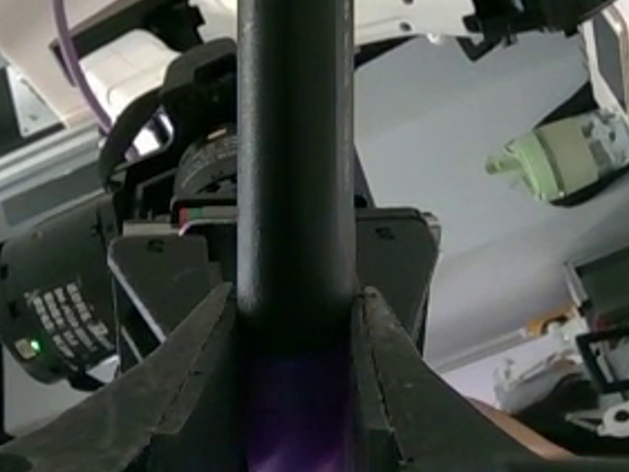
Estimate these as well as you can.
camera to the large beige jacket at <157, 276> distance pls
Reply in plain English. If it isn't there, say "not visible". not visible
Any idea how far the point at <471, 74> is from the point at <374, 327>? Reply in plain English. The vector from the point at <471, 74> to the point at <374, 327> has a length of 247.3 centimeters.
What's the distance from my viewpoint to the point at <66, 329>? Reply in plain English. From the lens, the point at <66, 329> is about 30.0 centimeters away.
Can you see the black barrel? Yes.
